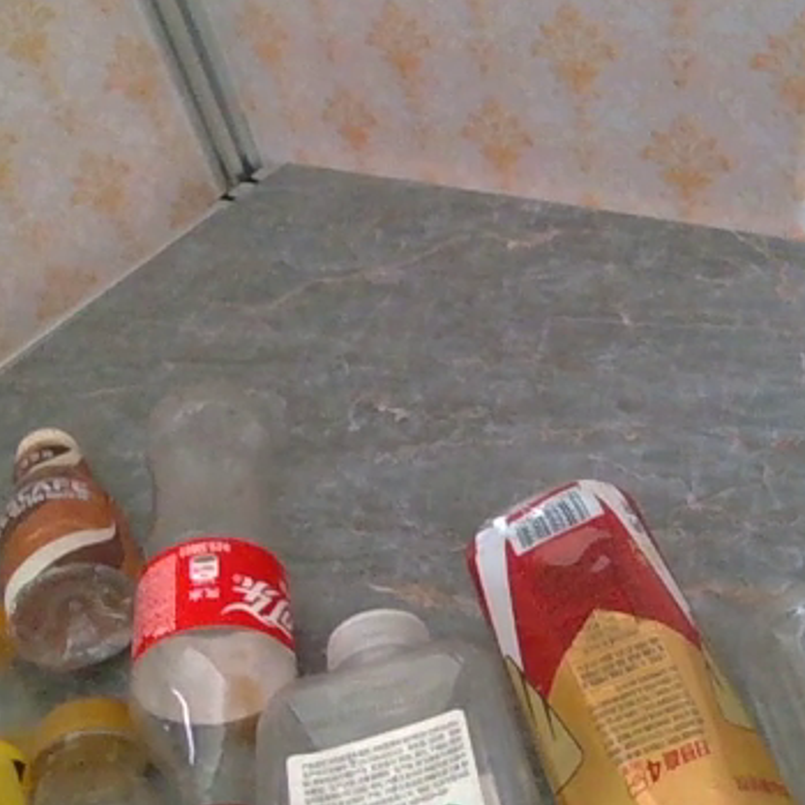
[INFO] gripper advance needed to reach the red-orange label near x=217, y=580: 22.0 cm
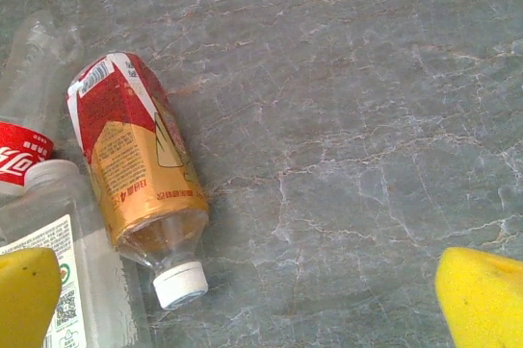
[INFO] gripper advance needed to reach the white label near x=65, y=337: 7.0 cm
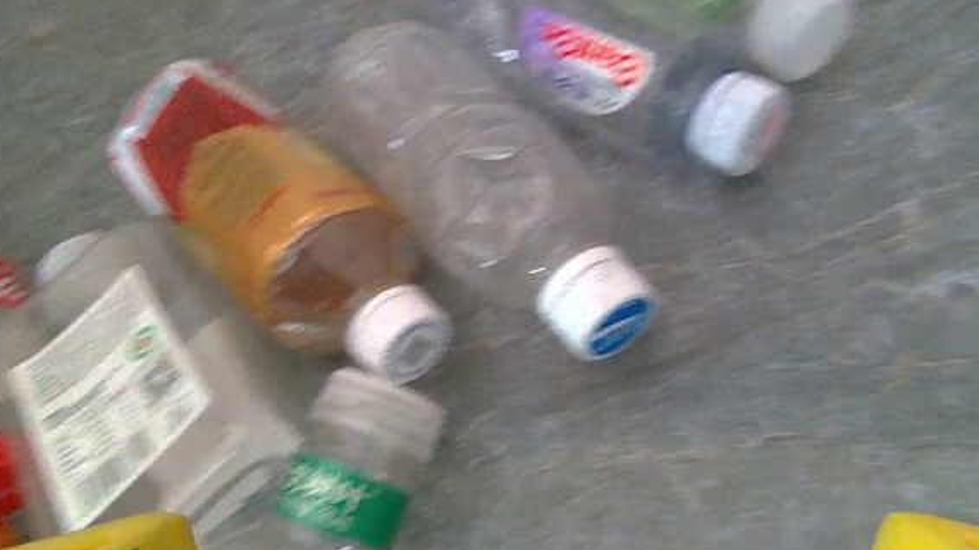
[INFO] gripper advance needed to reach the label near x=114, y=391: 12.9 cm
